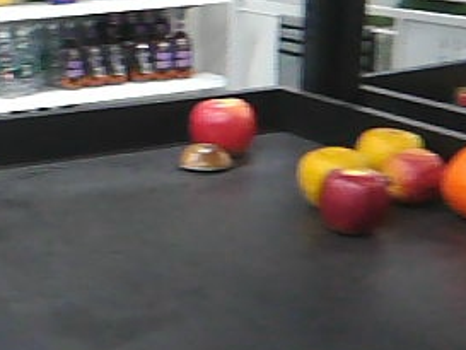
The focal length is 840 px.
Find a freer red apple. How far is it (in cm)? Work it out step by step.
Pixel: (224, 122)
Edges: (190, 126), (255, 126)
Apparent size = 255 - 190 = 65 px
Physical size ≈ 9.5 cm
Distance from the camera = focal length · physical size / apparent size = 840 · 9.5 / 65 = 122.8 cm
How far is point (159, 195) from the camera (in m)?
1.100
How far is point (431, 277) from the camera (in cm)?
85.1
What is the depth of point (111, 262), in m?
0.892
